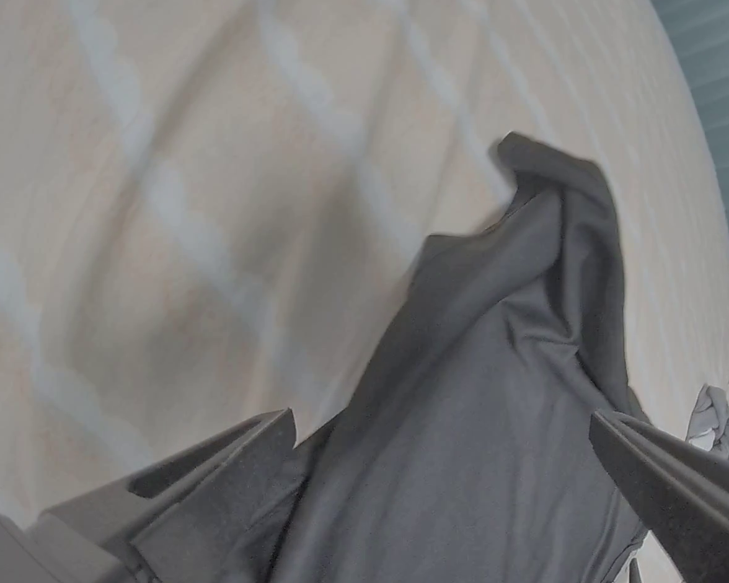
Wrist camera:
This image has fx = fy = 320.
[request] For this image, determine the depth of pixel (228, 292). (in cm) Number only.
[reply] 12.2
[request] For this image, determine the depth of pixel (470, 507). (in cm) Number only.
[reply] 16.6
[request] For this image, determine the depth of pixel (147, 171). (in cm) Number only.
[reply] 10.7
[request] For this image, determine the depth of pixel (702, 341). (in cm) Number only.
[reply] 39.8
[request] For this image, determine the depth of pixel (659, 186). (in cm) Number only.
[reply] 29.4
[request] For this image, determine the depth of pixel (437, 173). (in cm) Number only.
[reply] 15.3
